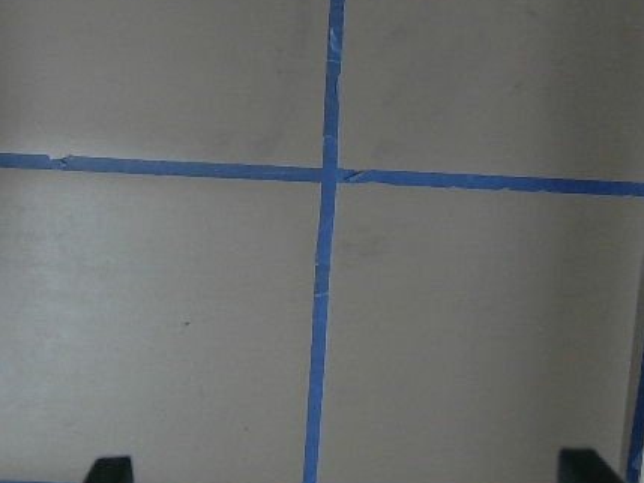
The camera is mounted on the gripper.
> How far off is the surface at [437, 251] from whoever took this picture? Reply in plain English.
Maybe 0.495 m.
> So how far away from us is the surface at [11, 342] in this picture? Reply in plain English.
About 0.488 m.
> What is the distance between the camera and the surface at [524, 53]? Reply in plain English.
Somewhere near 0.473 m.
